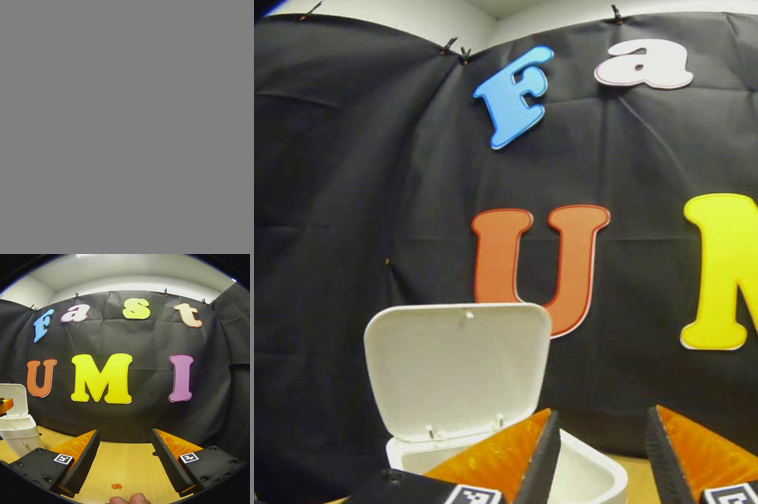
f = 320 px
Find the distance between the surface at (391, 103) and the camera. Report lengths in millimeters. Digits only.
770
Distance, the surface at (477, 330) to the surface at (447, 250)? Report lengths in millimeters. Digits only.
444
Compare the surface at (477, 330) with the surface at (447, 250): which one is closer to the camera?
surface at (477, 330)
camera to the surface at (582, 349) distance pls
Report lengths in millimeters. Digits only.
505
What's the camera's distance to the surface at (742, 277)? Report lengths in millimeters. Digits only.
368
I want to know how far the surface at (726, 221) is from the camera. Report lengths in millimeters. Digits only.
398
